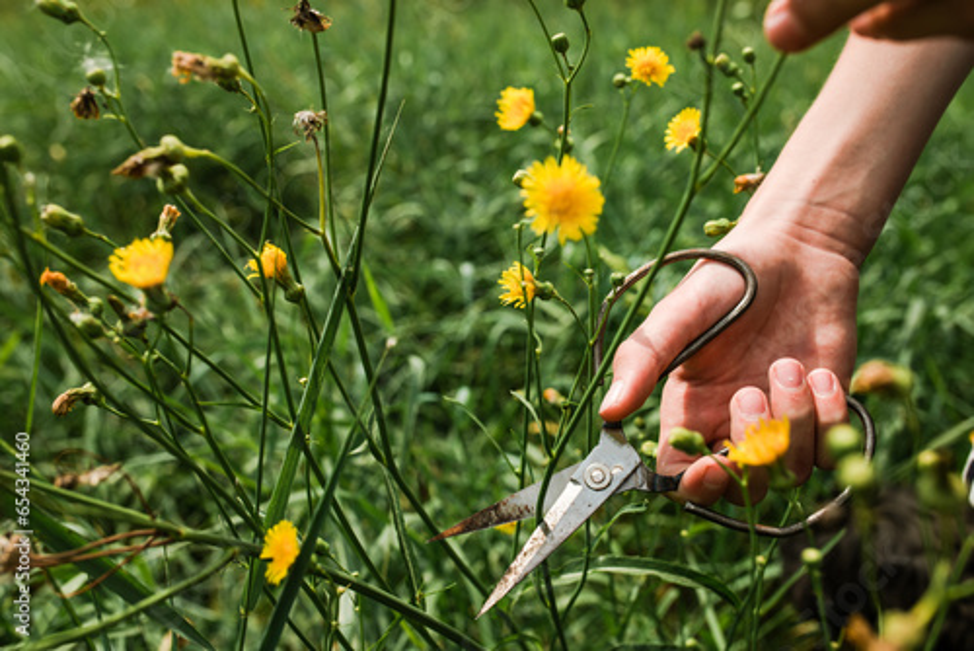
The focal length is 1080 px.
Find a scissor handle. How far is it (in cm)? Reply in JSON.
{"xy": [702, 344], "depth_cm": 43.3}
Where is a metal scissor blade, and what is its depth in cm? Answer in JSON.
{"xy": [573, 505], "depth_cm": 39.7}
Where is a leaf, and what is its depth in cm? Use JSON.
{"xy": [651, 572], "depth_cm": 39.4}
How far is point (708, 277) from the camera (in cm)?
45.2
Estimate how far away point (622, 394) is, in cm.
40.3
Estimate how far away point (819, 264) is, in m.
0.482
